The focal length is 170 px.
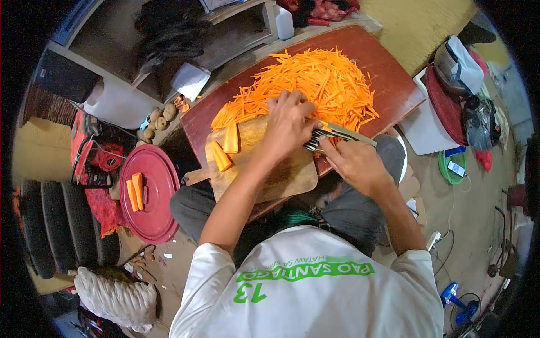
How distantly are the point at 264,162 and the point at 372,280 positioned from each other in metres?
0.284

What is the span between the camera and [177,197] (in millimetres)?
470

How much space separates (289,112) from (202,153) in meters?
0.345

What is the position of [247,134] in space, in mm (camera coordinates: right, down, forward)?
(-79, -119, 463)

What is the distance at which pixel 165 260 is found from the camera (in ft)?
3.179

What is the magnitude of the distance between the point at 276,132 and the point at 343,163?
133mm

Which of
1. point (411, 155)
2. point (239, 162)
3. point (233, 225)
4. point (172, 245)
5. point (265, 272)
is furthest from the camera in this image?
point (172, 245)

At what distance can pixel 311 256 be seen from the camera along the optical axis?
29.8 centimetres

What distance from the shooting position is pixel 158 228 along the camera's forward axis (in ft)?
1.964

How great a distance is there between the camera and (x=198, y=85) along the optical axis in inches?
22.98

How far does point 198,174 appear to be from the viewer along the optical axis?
489mm

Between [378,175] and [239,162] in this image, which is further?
[239,162]

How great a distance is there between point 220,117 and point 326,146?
0.344 m

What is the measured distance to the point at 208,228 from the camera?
317 mm

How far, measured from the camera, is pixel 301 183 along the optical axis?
1.465 ft

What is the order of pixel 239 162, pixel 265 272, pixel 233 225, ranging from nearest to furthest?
pixel 265 272, pixel 233 225, pixel 239 162

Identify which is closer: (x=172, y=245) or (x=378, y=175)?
(x=378, y=175)

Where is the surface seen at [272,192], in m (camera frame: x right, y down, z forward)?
(-0.011, 0.039, 0.455)

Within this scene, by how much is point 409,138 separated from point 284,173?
0.879m

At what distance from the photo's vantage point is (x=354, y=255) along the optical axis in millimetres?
289

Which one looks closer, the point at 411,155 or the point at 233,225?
the point at 233,225

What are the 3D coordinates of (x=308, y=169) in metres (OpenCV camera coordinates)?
(0.084, -0.022, 0.446)

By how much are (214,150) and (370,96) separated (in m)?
0.517
